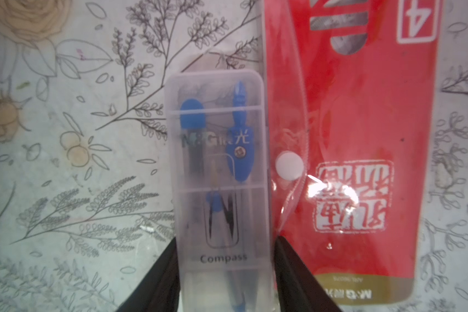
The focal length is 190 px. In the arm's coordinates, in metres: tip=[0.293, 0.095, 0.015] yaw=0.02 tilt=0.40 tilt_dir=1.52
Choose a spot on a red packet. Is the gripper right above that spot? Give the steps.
Red packet: at (367, 29)
Where the gripper would land: (226, 242)
Offset right in the picture ~ 0.062 m
Offset up in the picture ~ 0.098 m
Picture right, in the arm's axes = (cos(yaw), sin(yaw)) = (cos(0.02), sin(0.02)) = (1.000, 0.020)
Picture up, in the arm's axes = (-sin(yaw), cos(yaw)) = (-0.020, 1.000)
Move = offset right * picture right + offset up * picture up = 0.062 * (1.000, 0.020) + 0.098 * (-0.020, 1.000) = (0.060, 0.099) m
New position = tip + move = (0.293, 0.095) + (0.060, 0.099) = (0.353, 0.194) m
Distance to move = sqrt(0.060**2 + 0.099**2) = 0.116 m
Lined up (within 0.02 m)? 0.116 >= 0.02, so no
